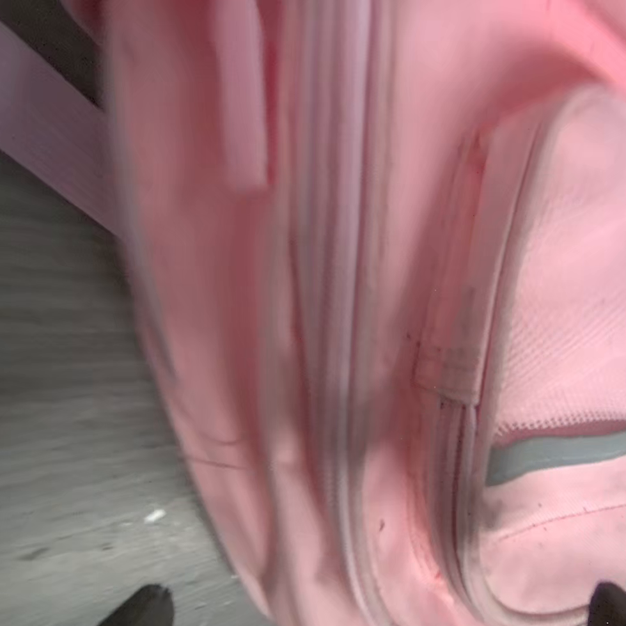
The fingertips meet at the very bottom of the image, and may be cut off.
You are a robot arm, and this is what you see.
the bag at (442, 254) horizontal offset from tool tip (cm):
right 1.8
the bag vertical displacement from end effector boresight, wrist camera (cm):
up 6.5
